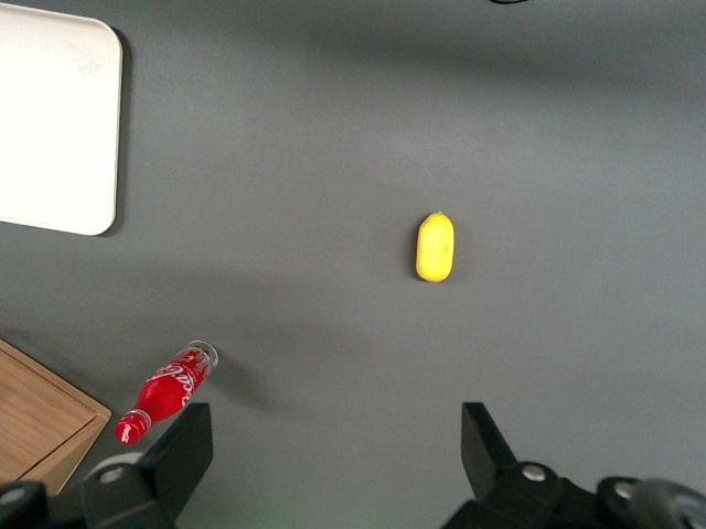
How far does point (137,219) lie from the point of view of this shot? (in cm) From the lens, point (137,219) is about 56.0 cm away.
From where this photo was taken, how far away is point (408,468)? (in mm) Measured from the camera, point (408,468) is 632 mm away.
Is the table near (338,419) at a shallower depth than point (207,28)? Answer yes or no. no
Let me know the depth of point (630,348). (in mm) In this image, the depth of point (630,348) is roughly 588 mm.
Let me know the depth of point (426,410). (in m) The distance from the camera to point (426,410) is 0.611 m.
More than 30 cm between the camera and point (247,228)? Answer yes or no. yes
